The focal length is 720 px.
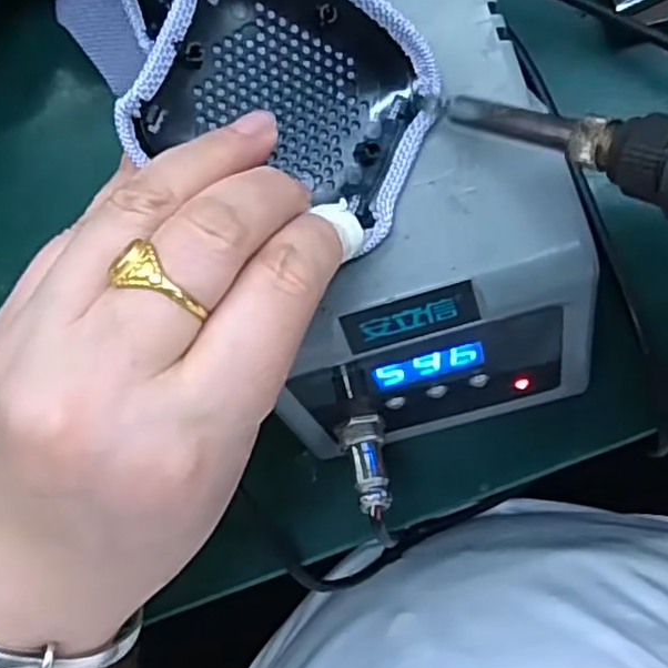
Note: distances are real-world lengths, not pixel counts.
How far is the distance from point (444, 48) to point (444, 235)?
60 mm

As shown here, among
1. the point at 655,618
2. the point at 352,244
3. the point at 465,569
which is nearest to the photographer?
the point at 352,244

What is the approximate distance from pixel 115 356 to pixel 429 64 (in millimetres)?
126

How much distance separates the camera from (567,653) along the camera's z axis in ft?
1.043

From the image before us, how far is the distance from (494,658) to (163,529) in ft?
0.715

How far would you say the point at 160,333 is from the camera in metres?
0.151

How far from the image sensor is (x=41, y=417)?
0.489 feet

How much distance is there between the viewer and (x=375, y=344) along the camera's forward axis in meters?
0.221

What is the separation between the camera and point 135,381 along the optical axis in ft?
0.490

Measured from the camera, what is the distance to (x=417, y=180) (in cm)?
21.3

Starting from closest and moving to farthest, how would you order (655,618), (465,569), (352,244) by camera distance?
(352,244) < (655,618) < (465,569)

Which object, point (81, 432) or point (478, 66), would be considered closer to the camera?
point (81, 432)

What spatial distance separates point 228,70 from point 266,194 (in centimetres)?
5.4

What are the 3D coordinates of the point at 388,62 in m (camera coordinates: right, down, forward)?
(0.016, -0.083, 0.211)

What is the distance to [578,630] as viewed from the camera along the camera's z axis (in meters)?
0.326

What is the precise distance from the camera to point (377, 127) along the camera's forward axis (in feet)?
0.700

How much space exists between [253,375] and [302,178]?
77 millimetres

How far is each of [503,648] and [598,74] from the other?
0.816 ft

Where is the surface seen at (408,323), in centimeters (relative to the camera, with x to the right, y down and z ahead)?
(2.2, -0.5, 21.7)

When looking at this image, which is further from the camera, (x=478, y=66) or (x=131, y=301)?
(x=478, y=66)

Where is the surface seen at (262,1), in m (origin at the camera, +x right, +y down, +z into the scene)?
(-0.020, -0.096, 0.198)

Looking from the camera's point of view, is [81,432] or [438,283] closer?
[81,432]

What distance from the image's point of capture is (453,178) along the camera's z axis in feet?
0.694
